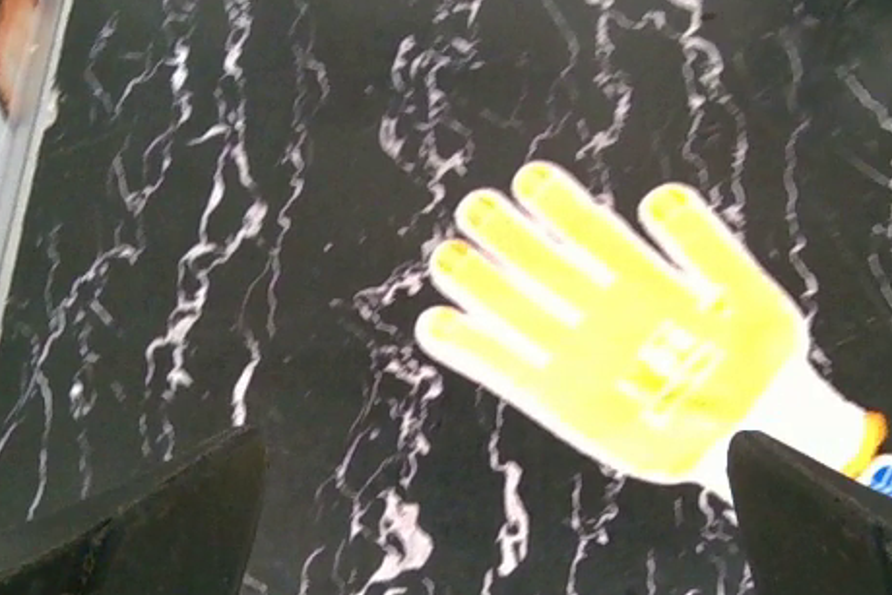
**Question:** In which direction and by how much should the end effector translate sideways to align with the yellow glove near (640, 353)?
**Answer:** Close to 6.9 centimeters right.

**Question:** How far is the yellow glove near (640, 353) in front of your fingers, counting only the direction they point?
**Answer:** I'd say 15.9 centimeters.

